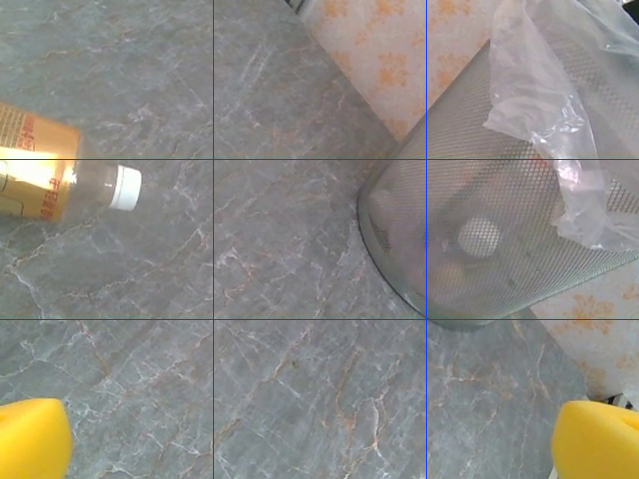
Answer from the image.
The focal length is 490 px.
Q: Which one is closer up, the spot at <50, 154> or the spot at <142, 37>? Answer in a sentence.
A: Between the spot at <50, 154> and the spot at <142, 37>, the lens is nearest to the spot at <50, 154>.
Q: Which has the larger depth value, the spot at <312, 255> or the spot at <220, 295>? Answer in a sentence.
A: Of the two, the spot at <312, 255> and the spot at <220, 295>, the farther is the spot at <312, 255>.
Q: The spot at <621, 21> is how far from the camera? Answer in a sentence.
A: The distance from the camera to the spot at <621, 21> comes out to 30.4 centimeters.
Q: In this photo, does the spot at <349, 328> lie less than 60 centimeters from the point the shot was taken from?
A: Yes
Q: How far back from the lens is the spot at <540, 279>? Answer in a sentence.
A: The estimated depth of the spot at <540, 279> from the camera is 43.6 centimeters.
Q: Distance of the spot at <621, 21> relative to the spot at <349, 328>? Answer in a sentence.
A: The spot at <349, 328> and the spot at <621, 21> sit about 29.6 centimeters from each other.
